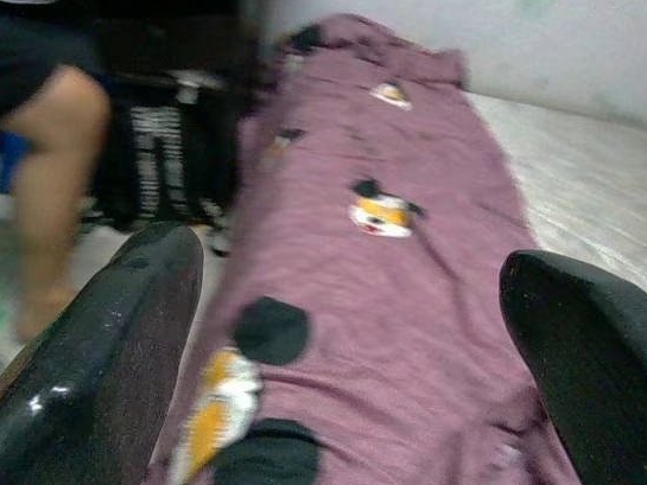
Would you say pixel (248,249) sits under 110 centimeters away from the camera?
Yes

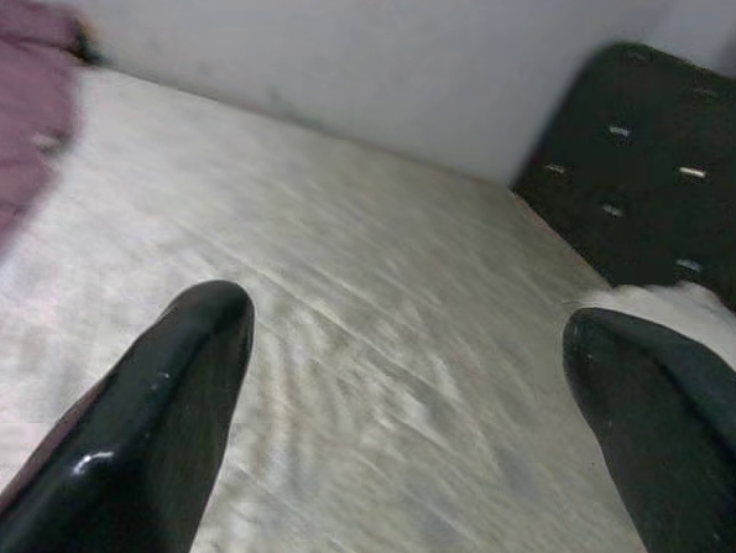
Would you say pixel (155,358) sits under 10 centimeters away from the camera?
Yes

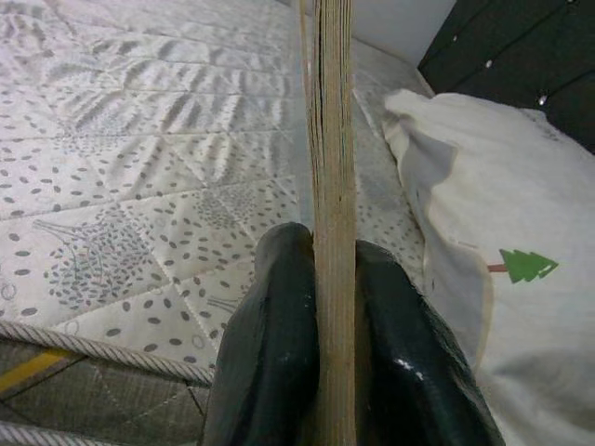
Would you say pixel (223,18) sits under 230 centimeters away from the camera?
Yes

